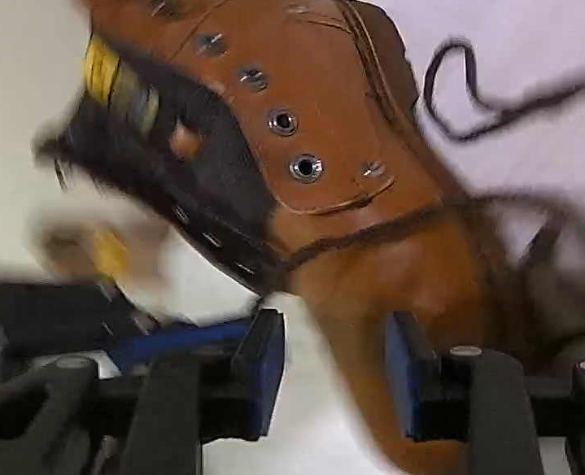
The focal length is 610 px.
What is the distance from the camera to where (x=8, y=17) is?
63.11 inches

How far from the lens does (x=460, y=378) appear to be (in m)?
0.095

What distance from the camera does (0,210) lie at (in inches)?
82.04

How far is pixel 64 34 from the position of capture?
1.709m
